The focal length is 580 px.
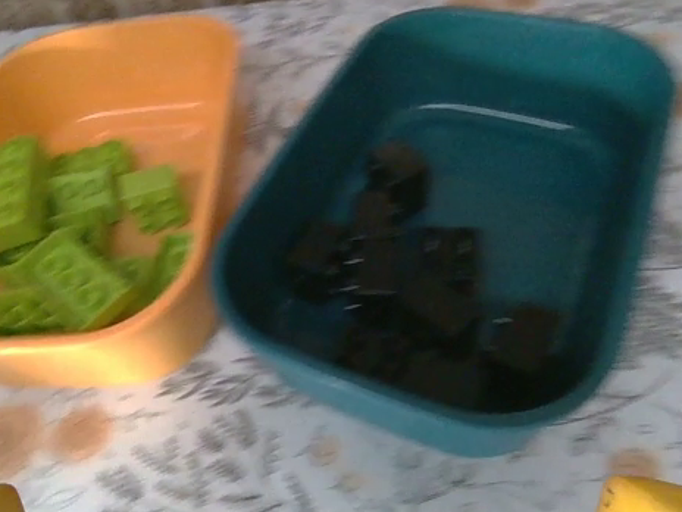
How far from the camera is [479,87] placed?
1.201 feet

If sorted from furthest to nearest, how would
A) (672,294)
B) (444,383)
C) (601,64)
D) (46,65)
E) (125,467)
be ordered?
(46,65) → (601,64) → (672,294) → (125,467) → (444,383)

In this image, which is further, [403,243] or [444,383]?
[403,243]

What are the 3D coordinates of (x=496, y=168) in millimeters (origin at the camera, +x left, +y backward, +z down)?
(-91, -348, -51)

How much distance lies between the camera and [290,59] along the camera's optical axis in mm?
446

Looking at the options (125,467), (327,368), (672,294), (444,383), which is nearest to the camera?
(327,368)

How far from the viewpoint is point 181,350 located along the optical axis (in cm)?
26.8

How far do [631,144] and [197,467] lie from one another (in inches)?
10.79

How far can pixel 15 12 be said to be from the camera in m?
0.53

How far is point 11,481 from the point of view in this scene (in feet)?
0.83

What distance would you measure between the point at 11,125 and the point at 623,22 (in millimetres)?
431

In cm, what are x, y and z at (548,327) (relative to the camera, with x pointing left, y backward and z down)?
(-8.7, -24.5, 3.0)

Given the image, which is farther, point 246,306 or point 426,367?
point 246,306

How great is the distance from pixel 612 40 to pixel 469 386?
0.21m

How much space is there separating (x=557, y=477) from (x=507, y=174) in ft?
0.57

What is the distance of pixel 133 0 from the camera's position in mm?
516

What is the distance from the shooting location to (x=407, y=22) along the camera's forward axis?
0.35 m

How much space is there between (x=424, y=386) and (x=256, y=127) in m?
0.24

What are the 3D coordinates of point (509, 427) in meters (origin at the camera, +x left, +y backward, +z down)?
(-0.055, -0.188, 0.056)

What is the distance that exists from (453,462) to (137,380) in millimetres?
152

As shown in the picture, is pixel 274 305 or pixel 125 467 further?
pixel 274 305

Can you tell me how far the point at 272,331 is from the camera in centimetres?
28.5

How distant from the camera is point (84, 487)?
0.25 metres
